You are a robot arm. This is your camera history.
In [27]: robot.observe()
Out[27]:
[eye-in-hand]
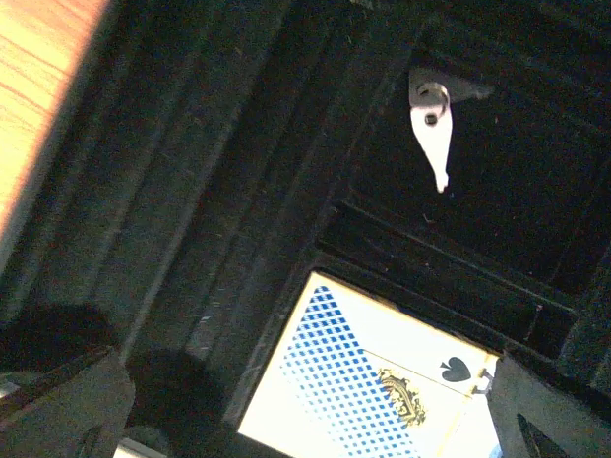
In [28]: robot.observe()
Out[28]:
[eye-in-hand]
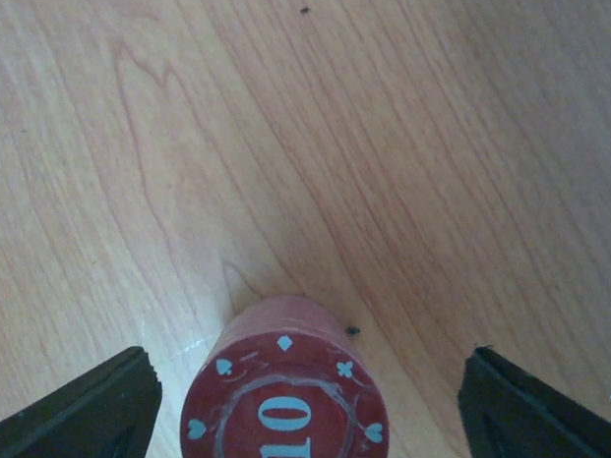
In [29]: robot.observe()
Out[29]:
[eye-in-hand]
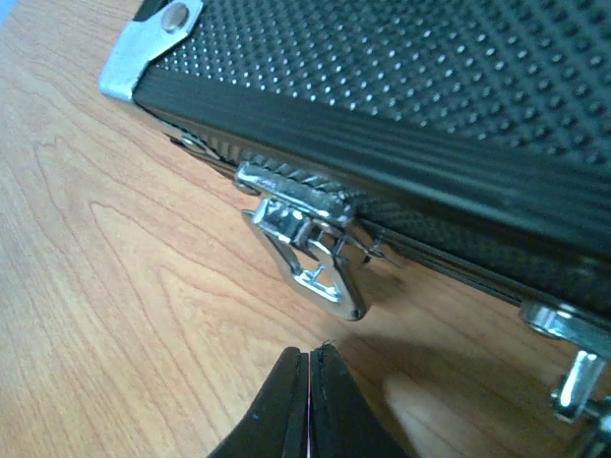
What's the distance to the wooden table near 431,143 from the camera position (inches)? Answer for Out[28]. 4.8 inches
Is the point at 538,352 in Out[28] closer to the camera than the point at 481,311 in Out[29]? nope
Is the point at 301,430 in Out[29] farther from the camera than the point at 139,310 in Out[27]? nope
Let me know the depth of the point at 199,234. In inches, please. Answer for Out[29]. 5.5 inches
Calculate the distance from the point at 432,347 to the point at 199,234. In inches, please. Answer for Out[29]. 3.5 inches
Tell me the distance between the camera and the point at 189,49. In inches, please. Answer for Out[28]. 5.1 inches
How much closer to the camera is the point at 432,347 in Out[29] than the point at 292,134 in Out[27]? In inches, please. 2.4 inches
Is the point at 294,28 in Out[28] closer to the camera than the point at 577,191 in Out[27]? yep
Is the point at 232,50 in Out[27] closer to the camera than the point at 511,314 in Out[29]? nope
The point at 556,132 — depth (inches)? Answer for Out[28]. 4.7 inches
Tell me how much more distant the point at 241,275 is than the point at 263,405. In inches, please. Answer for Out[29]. 2.2 inches
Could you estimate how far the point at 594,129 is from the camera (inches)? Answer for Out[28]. 4.6 inches
